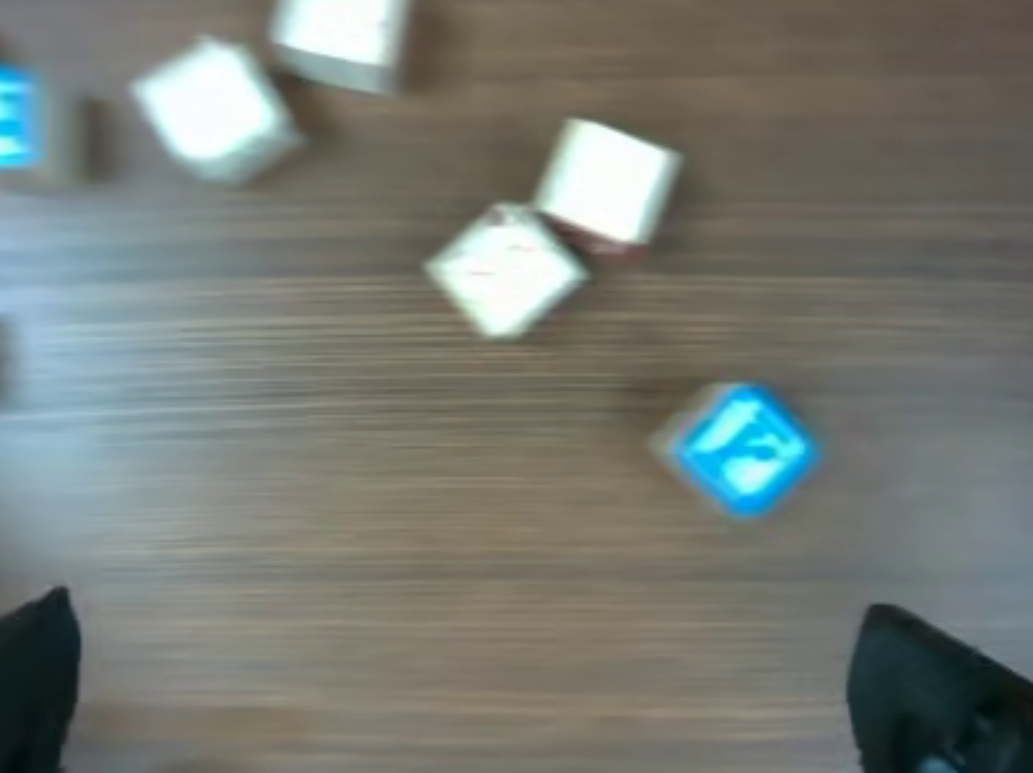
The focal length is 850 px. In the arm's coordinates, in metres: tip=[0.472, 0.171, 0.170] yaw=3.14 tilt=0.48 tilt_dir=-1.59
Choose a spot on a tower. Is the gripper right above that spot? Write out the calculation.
Tower: pixel (746, 447)
Where the gripper would land: (462, 471)
Error right in the picture ~ 0.083 m
Error up in the picture ~ 0.010 m
Picture right, in the arm's axes = (cos(yaw), sin(yaw)) = (cos(3.14), sin(3.14)) = (-1.000, 0.002)
Picture up, in the arm's axes = (-sin(yaw), cos(yaw)) = (-0.002, -1.000)
Move = error right * picture right + error up * picture up = 0.083 * (-1.000, 0.002) + 0.010 * (-0.002, -1.000) = (-0.083, -0.010) m
New position = tip + move = (0.472, 0.171) + (-0.083, -0.010) = (0.389, 0.161) m
Distance to move = sqrt((-0.083)**2 + (-0.010)**2) = 0.084 m
Lined up (within 0.02 m)? 0.084 >= 0.02, so no
